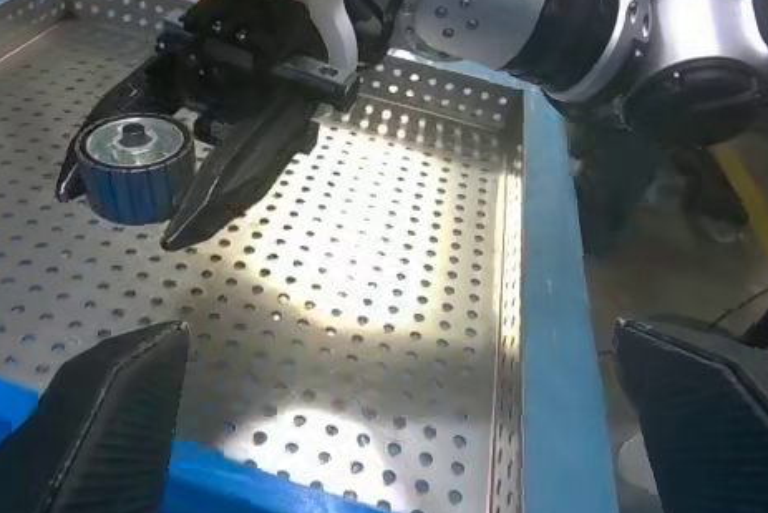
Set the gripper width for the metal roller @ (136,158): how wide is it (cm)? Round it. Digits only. 4
